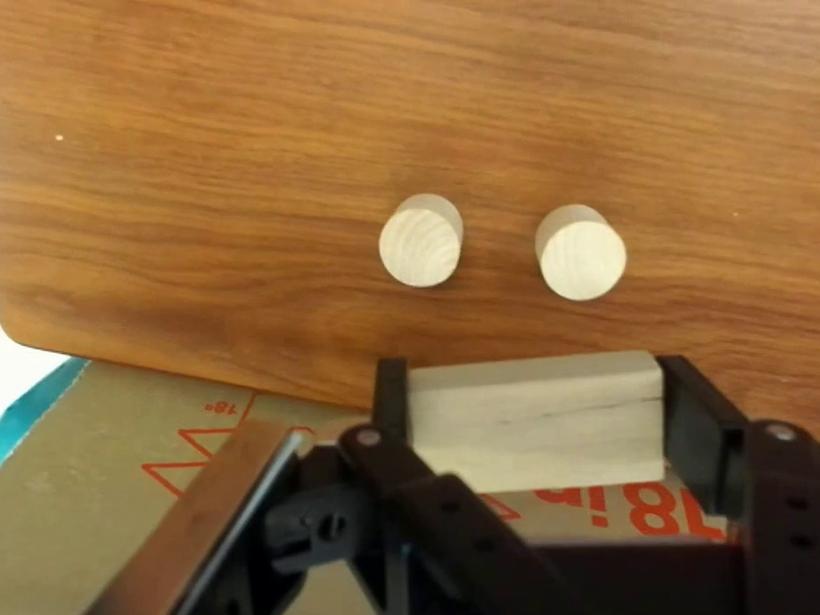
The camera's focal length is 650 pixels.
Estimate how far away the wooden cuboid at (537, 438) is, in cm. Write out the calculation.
Actual size ≈ 3.2 cm
Edge pixels: (532, 359), (541, 488)
Size in pixels = sqrt((541 - 532)^2 + (488 - 359)^2) = 129 px
Distance = focal length * actual size / size in pixels = 650 * 3.2 / 129 = 16.1 cm
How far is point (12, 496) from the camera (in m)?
0.247
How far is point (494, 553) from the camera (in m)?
0.082
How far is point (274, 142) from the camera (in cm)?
25.8
